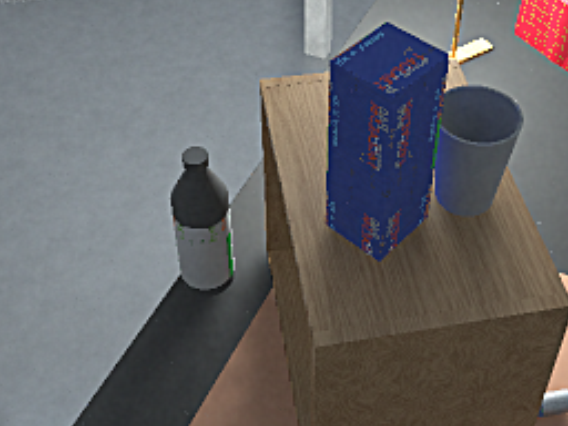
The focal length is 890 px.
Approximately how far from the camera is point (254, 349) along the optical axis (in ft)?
3.68

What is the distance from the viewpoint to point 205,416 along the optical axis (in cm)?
106.5

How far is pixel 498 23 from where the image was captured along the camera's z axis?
1.56 meters

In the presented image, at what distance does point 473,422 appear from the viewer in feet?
2.99

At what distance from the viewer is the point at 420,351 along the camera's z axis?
79.8 centimetres

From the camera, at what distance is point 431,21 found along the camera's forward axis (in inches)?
61.80

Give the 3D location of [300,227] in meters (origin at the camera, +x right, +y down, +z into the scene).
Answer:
(0.017, 0.013, 0.853)

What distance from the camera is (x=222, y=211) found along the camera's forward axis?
1.08m

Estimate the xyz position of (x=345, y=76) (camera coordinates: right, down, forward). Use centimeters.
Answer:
(4.9, -10.9, 70.3)

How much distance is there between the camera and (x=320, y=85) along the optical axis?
3.254ft

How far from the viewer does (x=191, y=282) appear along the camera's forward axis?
1.16 m
